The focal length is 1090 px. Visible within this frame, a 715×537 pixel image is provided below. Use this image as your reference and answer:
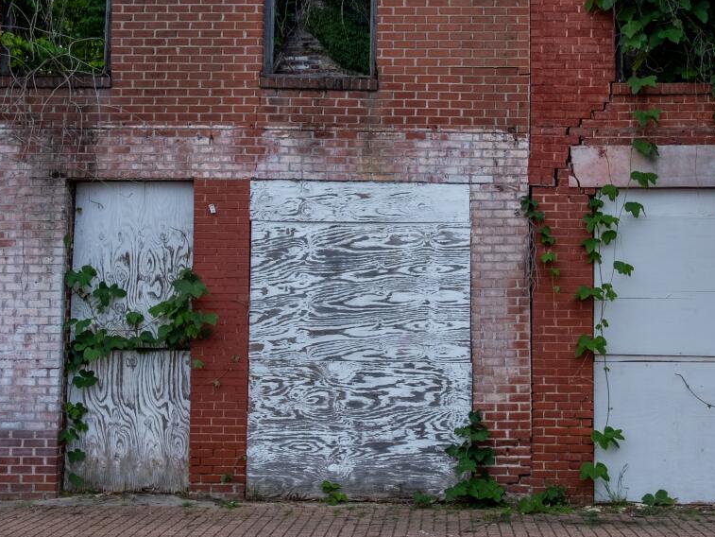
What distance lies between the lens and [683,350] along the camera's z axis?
9.13 meters

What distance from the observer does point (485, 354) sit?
9.21 metres

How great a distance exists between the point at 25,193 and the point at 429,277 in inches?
140

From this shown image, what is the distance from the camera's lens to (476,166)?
924 centimetres

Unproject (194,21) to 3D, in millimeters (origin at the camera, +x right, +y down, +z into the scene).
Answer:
(-1422, -2170, 9445)

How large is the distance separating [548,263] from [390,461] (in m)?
2.14

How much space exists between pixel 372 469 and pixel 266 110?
10.5 feet

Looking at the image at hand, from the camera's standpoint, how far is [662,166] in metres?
9.10

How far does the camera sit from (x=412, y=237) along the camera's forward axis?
9.28m

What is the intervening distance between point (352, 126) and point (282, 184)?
0.79 m

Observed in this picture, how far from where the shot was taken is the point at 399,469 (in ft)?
30.4

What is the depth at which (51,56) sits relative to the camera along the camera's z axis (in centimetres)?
952

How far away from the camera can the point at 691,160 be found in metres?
9.06

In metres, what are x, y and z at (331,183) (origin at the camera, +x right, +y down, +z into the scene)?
(-0.21, -0.74, 9.34)

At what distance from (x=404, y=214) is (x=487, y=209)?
712mm

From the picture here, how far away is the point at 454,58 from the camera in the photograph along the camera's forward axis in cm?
928

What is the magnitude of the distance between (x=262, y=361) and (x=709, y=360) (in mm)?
3788

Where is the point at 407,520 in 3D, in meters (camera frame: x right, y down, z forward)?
(0.40, 1.95, 8.61)
